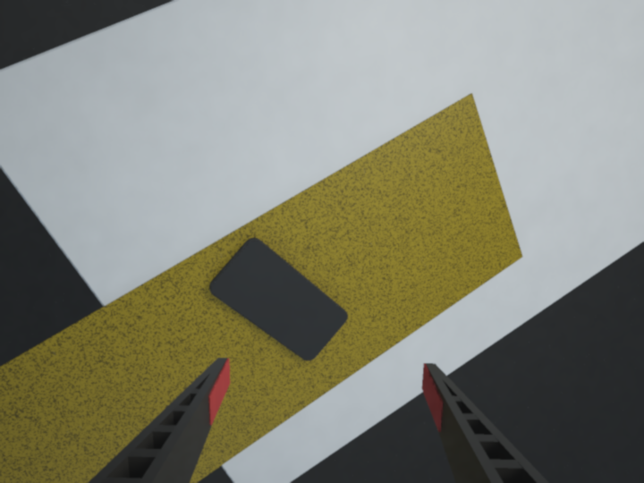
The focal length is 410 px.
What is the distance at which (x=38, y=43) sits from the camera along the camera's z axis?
826mm

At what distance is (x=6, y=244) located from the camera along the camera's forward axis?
34.92 inches

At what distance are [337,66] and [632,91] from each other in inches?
17.44

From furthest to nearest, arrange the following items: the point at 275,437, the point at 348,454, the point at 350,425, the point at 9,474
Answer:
the point at 348,454 > the point at 350,425 > the point at 275,437 > the point at 9,474

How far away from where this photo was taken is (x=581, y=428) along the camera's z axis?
67.94 inches

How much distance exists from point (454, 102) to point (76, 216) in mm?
421

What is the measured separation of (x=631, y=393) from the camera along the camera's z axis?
178.7 centimetres

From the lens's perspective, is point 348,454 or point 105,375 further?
point 348,454

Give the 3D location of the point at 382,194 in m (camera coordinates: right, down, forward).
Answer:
(0.070, -0.055, 0.481)

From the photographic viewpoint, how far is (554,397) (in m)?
1.618

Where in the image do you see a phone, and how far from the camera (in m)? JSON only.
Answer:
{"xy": [278, 300], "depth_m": 0.458}

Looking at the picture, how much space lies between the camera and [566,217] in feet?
1.936

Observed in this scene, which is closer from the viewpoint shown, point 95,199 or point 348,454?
point 95,199

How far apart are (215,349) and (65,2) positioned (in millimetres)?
805

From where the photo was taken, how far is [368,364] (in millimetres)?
533

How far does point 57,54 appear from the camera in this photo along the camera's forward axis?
13.76 inches

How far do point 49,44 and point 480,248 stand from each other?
90.6cm

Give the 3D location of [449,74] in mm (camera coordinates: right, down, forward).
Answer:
(147, -192, 476)
